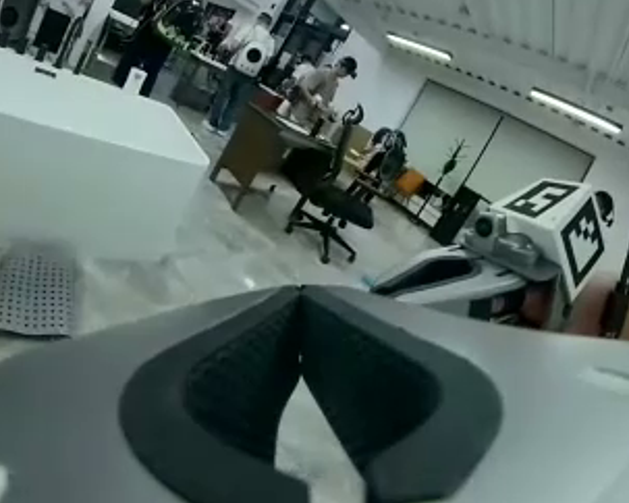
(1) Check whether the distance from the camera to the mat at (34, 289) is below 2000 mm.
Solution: Yes
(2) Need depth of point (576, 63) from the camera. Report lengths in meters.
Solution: 2.449
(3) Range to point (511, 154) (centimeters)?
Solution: 423.7
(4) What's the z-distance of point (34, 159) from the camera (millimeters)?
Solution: 819
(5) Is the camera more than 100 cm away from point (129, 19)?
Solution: Yes
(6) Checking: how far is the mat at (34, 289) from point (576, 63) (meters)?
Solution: 4.677
